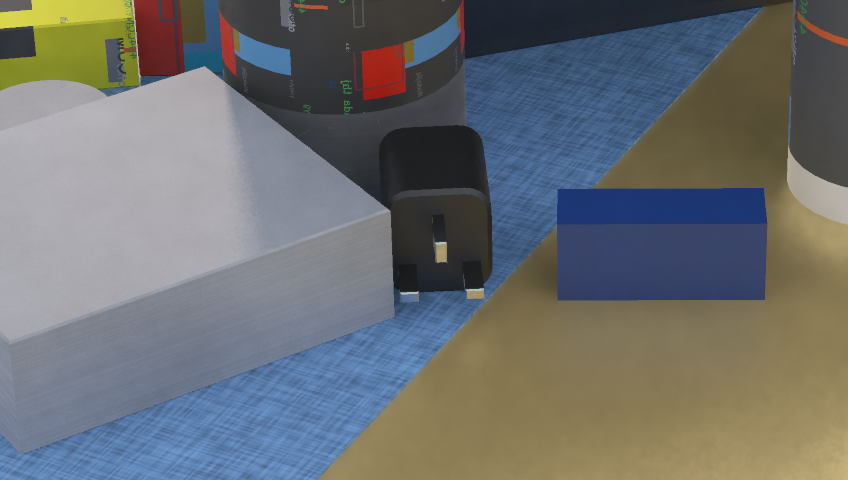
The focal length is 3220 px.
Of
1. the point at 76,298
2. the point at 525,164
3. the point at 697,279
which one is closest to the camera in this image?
the point at 76,298

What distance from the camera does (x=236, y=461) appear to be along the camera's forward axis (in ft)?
3.349

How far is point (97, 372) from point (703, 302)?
0.212 metres

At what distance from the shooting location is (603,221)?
1084mm

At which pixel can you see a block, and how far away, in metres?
(661, 244), 1.086 metres

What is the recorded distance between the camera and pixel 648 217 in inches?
42.75

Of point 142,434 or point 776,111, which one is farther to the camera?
point 776,111

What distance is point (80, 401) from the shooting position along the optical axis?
1.030m

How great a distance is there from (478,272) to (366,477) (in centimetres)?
10.6

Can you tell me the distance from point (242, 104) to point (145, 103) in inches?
1.36

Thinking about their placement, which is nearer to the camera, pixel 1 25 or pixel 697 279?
pixel 697 279

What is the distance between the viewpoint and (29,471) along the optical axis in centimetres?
101.9

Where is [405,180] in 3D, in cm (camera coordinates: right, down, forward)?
(-0.6, -2.0, 108.9)

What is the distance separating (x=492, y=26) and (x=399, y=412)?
0.791 ft

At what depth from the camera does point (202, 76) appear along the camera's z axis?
115.0cm

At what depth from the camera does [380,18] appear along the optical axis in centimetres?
111.4

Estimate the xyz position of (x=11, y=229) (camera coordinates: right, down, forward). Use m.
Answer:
(-0.136, -0.003, 1.063)

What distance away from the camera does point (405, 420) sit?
3.411ft
